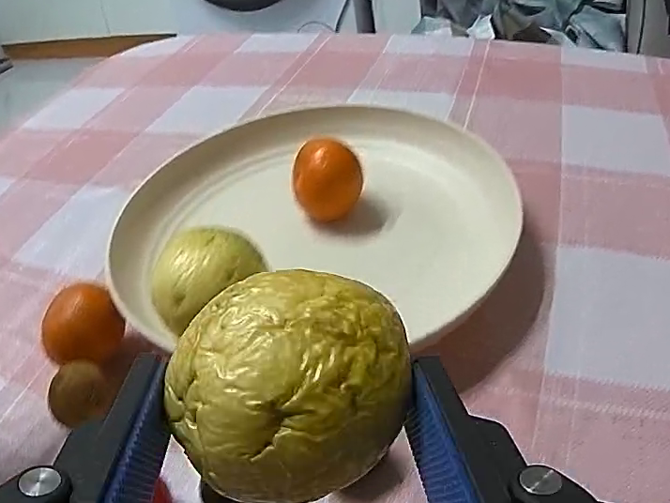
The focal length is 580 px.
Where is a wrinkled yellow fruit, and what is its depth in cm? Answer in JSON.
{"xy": [289, 379], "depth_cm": 9.3}
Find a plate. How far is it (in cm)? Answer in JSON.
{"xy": [430, 236], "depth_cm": 26.8}
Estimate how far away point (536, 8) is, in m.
1.387
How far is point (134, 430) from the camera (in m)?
0.089
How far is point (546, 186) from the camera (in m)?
0.289
